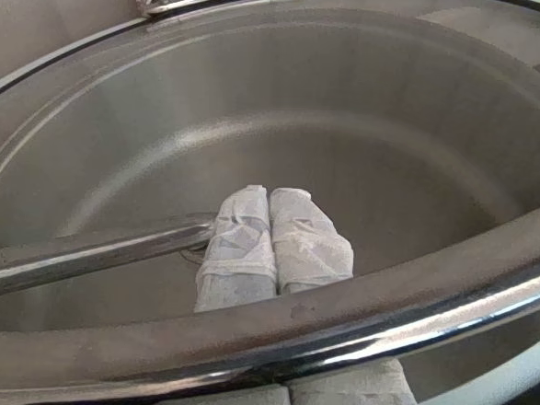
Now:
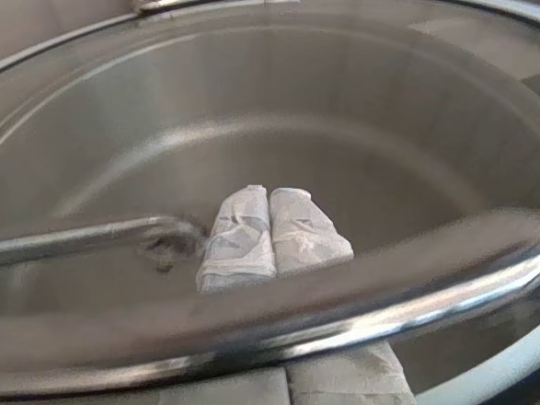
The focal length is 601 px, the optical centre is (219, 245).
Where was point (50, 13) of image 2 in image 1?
[57, 21]
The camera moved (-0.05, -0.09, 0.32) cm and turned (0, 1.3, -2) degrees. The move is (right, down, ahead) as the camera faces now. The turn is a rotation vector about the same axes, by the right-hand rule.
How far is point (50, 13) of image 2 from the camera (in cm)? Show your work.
In image 1: (57, 21)
Lens distortion: small
With the camera's turn undone = (57, 21) rotated by (0, -1.3, 2) degrees = (50, 14)
Parallax in y = 14 - 13 = 1 px, too small to triangulate
Depth by eye ≈ 39.9 cm
